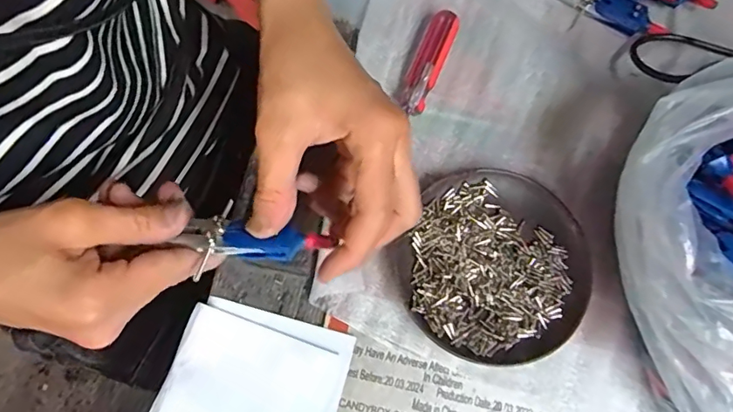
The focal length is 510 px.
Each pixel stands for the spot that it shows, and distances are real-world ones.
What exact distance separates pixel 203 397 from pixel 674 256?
260 mm

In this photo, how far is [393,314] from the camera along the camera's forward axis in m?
0.310

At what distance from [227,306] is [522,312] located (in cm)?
17.8

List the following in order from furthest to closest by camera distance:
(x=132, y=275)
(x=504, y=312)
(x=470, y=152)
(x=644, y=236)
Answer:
1. (x=470, y=152)
2. (x=504, y=312)
3. (x=644, y=236)
4. (x=132, y=275)

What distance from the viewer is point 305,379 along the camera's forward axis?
0.298m

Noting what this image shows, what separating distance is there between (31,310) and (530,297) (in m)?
0.261

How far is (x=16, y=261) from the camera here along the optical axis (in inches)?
8.56

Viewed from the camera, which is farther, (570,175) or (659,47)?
(659,47)

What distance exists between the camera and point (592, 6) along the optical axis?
383 millimetres

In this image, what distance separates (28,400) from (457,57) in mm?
883

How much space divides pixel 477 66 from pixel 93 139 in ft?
0.852

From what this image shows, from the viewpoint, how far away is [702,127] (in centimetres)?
25.7

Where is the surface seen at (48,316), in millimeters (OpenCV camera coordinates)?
(-139, 48, 221)

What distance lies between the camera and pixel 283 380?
0.298 metres

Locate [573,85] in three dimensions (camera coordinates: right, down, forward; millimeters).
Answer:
(143, -83, 350)

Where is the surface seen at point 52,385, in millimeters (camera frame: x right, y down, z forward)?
(-523, 299, 845)

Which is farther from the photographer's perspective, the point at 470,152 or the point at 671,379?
the point at 470,152

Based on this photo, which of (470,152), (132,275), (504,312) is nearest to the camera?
(132,275)

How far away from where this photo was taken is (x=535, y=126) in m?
0.348

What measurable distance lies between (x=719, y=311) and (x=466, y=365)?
0.436 feet

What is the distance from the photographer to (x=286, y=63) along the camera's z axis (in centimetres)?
24.1

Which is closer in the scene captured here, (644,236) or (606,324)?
(644,236)

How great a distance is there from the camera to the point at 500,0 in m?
0.374
